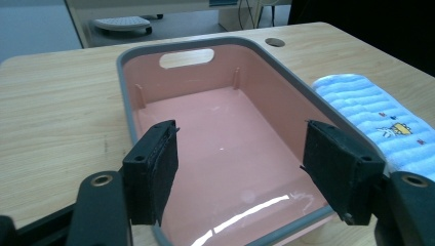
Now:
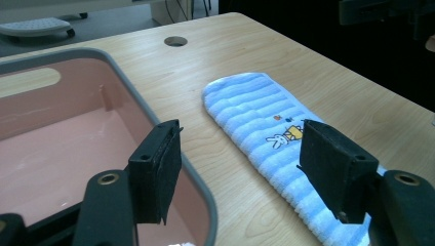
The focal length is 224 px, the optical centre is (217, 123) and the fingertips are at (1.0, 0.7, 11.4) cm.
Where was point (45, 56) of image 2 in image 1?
[211, 40]
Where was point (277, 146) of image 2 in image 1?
[387, 135]
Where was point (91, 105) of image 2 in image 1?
[223, 83]
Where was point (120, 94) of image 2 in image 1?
[254, 76]
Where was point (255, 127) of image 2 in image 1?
[366, 118]
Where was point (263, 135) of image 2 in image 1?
[373, 125]
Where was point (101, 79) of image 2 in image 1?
[240, 63]
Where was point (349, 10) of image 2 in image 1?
out of view
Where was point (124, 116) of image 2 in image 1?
[251, 95]
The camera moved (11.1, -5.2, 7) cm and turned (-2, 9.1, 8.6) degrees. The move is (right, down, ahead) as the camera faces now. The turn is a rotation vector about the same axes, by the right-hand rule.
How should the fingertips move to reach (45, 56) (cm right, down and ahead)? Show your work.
Match in image 1: (211, 40)
Lens distortion: small
Without the rotation = (211, 40) rotated by (2, -9.1, -8.6) degrees = (161, 34)
Shift in x = 161 - 45 = 116 px
Pixels from centre = 161 - 217 = -56 px
Depth = (focal length × move right - pixels from centre × move ahead) / shift = (224 × 11.1 - (-56) × 7) / 116 = (2486.4 - (-392)) / 116 = 2878.4 / 116 = 24.8 cm
Right of the camera ≈ -19.3 cm
Down from the camera ≈ -7.5 cm
Offset = (right, down, depth) - fingertips = (-19.3, -7.5, 24.8) - (1.0, 0.7, 11.4) = (-20.3, -8.2, 13.4) cm
Between the fingers? no
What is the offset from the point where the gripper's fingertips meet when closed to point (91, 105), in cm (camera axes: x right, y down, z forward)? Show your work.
Match in image 1: (223, 83)
Lens distortion: small
Without the rotation = (223, 83) rotated by (2, -9.1, -8.6) degrees = (181, 77)
Shift in x = 181 - 91 = 90 px
Pixels from centre = 181 - 217 = -36 px
Depth = (focal length × move right - pixels from centre × move ahead) / shift = (224 × 11.1 - (-36) × 7) / 90 = (2486.4 - (-252)) / 90 = 2738.4 / 90 = 30.4 cm
Right of the camera ≈ -17.3 cm
Down from the camera ≈ -2.5 cm
Offset = (right, down, depth) - fingertips = (-17.3, -2.5, 30.4) - (1.0, 0.7, 11.4) = (-18.3, -3.2, 19.0) cm
Between the fingers? no
